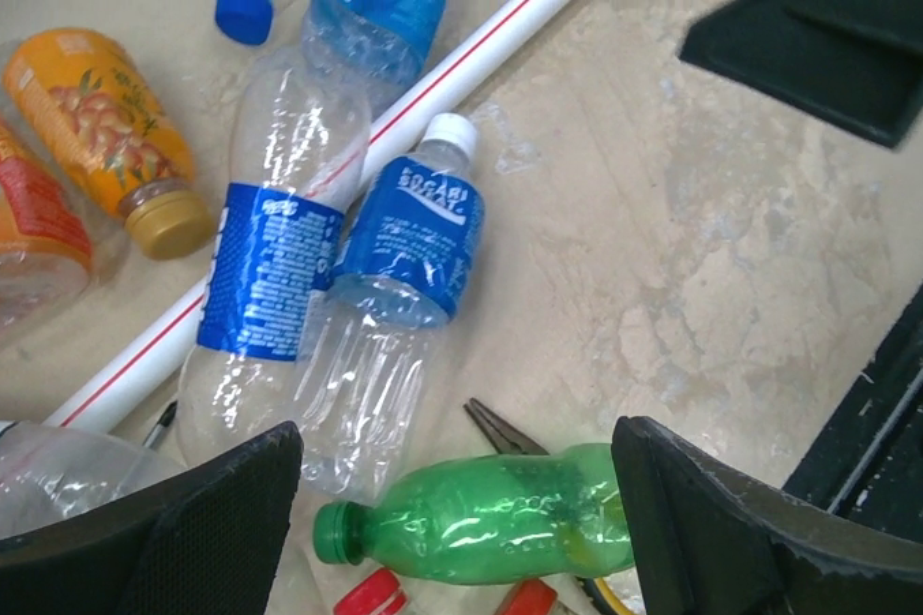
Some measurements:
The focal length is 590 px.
Would pushing the green cap at [338, 517] toward the gripper mean moving it leftward in the camera's view?
no
If I poke the blue cap at [246, 27] on its left side, will it slide toward the centre of the photo?
yes
If a strip of tape covers one side edge of the picture far enough to hide the blue-labelled bottle at [411, 246] but not the blue cap at [246, 27], which edge is it on: right or left?
right
If a horizontal line sweeps up the photo from its bottom edge, which would it touch first, the blue cap at [246, 27] or the green bottle at [499, 518]?
the green bottle
To keep the green bottle at [499, 518] from colliding with the green cap at [338, 517], which sideways direction in the image should it not be moved, right or left?
left
